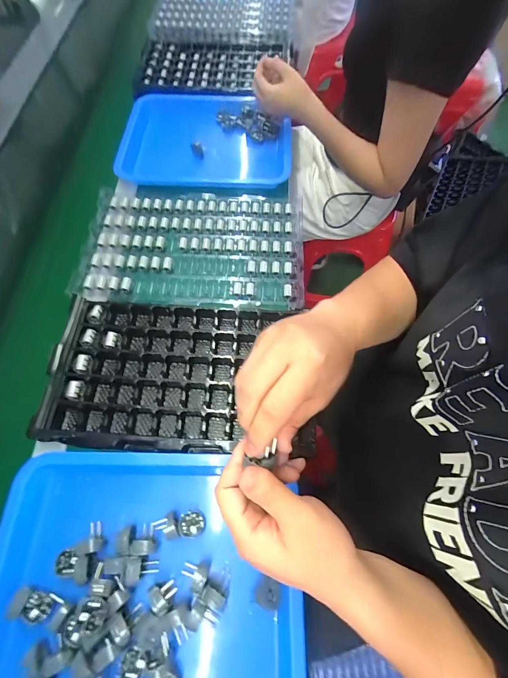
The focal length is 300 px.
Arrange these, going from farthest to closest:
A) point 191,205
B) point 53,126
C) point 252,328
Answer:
point 53,126 > point 191,205 > point 252,328

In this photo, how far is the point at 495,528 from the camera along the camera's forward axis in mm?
207

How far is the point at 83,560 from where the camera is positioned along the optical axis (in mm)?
330

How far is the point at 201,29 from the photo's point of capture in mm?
772

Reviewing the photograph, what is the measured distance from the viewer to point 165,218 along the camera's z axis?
53.3 centimetres

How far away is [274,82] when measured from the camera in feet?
1.836

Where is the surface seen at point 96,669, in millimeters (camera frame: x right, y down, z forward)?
(-155, 325, 297)

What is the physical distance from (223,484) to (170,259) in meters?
0.376

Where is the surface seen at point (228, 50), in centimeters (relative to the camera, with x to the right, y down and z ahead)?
(-6.3, -72.4, 75.8)

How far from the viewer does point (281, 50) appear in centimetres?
78.3

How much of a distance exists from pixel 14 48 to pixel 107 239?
1.567 meters

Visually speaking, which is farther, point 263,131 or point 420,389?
point 263,131

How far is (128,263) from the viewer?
1.640 feet

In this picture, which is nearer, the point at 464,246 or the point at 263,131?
the point at 464,246

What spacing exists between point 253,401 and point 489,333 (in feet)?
0.637

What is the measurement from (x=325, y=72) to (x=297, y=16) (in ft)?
0.773

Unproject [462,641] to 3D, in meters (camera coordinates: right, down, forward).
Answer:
(0.171, 0.248, 0.248)

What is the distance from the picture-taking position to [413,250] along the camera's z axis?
0.362 m

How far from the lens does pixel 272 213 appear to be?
0.546 meters

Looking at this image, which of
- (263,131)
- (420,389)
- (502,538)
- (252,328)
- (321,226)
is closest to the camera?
(502,538)

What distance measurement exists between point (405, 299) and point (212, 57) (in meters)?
0.800

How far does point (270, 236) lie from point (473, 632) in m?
0.522

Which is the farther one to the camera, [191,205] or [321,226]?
[321,226]
